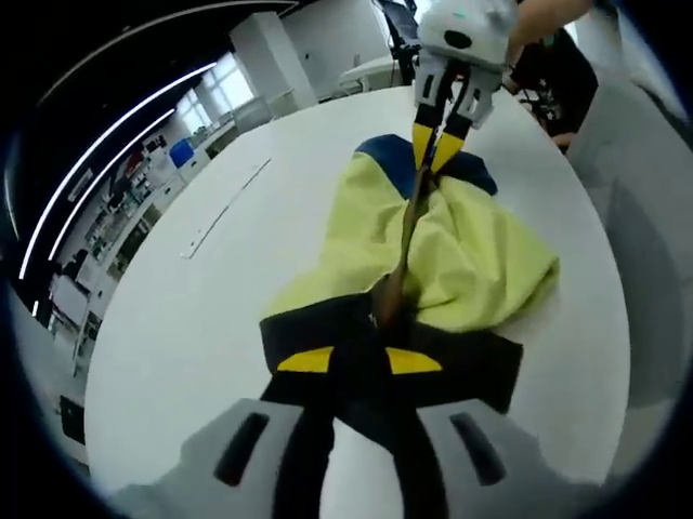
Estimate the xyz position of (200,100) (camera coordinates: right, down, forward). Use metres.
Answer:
(-4.160, -4.100, 3.948)

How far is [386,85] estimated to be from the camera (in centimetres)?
191.6

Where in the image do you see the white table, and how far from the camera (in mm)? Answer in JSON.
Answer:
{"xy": [195, 324], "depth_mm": 224}

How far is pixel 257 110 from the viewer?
203.6 cm

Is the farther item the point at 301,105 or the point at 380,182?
the point at 301,105

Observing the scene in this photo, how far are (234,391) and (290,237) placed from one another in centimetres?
18.1

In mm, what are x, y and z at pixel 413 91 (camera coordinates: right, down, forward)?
(166, -477, 532)

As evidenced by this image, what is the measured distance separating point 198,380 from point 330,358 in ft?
0.619

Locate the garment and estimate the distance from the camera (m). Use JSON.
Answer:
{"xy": [433, 260], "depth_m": 0.137}

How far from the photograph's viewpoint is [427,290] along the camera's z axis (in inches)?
5.56

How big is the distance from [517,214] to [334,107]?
66.8 centimetres

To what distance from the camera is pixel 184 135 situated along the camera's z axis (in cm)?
431.3

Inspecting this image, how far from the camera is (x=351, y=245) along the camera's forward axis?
0.627 feet

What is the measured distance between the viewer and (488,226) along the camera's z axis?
0.447 feet

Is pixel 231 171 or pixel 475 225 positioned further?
pixel 231 171

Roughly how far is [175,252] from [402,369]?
0.502 meters

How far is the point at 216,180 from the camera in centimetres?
57.4

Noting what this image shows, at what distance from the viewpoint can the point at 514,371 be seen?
0.103 m

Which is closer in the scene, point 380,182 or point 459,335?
point 459,335
